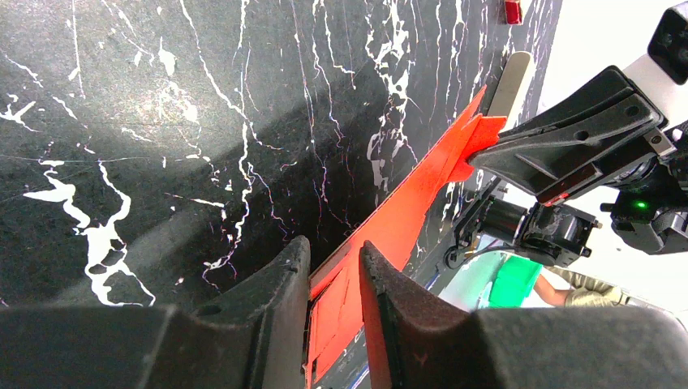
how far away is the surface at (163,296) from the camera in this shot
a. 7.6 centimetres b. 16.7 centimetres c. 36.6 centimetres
b
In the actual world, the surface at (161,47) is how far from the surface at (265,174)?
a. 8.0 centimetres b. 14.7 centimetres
a
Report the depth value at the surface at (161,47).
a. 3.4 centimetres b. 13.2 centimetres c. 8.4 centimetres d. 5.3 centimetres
b
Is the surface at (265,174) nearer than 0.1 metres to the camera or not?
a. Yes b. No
b
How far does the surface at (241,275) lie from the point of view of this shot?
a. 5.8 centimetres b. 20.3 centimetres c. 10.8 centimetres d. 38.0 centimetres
b
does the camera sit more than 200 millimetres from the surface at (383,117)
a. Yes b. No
a
